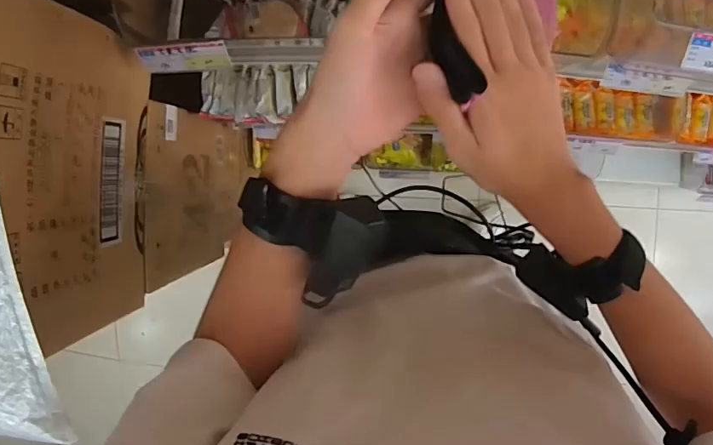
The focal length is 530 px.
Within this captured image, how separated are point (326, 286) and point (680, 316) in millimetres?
261

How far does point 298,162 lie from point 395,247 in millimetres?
247

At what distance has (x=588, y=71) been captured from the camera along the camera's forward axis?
551 mm

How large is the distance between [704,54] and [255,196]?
37.5cm

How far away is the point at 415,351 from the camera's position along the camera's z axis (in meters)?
0.371

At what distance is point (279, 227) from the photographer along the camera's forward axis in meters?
0.335

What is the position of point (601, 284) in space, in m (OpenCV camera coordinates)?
(0.178, 0.046, 0.352)

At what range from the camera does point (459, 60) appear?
319 mm

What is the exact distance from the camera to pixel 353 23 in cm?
28.5

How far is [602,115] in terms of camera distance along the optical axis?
0.784 meters

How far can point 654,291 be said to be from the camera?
13.14 inches

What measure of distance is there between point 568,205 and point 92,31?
46.1 cm

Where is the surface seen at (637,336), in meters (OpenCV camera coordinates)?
(0.208, 0.087, 0.344)

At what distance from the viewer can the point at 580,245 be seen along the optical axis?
0.346 m

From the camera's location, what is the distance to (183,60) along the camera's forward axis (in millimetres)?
509

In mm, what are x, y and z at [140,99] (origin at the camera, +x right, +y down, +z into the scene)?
(-259, -143, 574)
